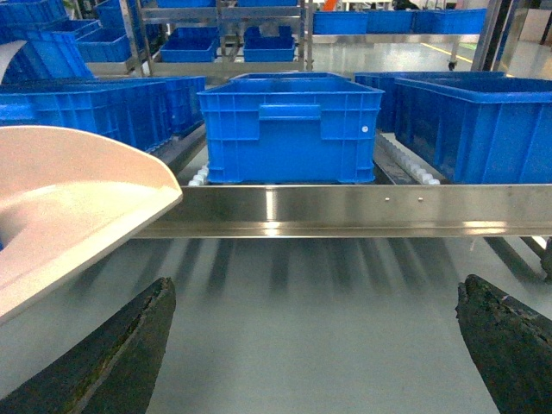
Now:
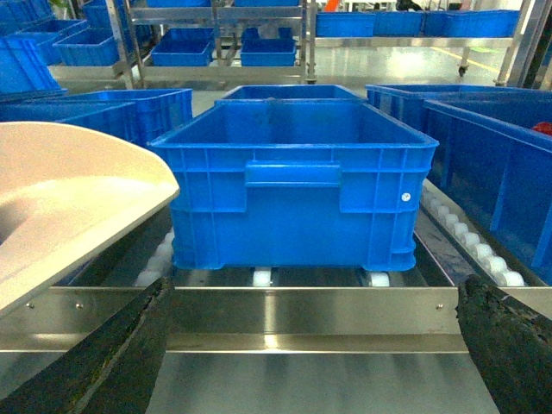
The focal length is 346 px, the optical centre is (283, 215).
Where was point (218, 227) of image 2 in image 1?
[239, 152]
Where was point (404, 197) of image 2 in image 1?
[364, 129]
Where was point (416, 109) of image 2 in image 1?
[389, 86]
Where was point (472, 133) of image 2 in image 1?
[424, 97]
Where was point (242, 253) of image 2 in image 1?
[255, 171]
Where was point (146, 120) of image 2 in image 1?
[172, 97]
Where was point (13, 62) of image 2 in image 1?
[58, 53]
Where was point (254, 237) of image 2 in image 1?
[264, 159]
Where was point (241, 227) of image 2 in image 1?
[254, 152]
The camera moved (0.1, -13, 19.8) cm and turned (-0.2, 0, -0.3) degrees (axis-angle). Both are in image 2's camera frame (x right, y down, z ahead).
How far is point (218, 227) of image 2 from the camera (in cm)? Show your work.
In image 1: (239, 152)
Lens distortion: small
Without the rotation = (239, 152) rotated by (0.2, 0, 0.3) degrees = (239, 151)
Parallax in y = 151 − 227 = -76 px
Pixels from centre = 151 − 215 = -64 px
Depth = (focal length × move down − pixels from centre × move ahead) ÷ parallax = (346 × (-13) − (-64) × 19.8) ÷ (-76) = (-4498 − (-1267.2)) ÷ (-76) = -3230.8 ÷ (-76) = 42.5 cm
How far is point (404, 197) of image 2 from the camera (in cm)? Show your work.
In image 1: (364, 129)
Lens distortion: small
Without the rotation = (364, 129) rotated by (0.2, 0, 0.3) degrees = (365, 128)
Parallax in y = 128 − 197 = -69 px
Pixels from centre = 128 − 215 = -87 px
Depth = (focal length × move down − pixels from centre × move ahead) ÷ parallax = (346 × (-13) − (-87) × 19.8) ÷ (-69) = (-4498 − (-1722.6)) ÷ (-69) = -2775.4 ÷ (-69) = 40.2 cm
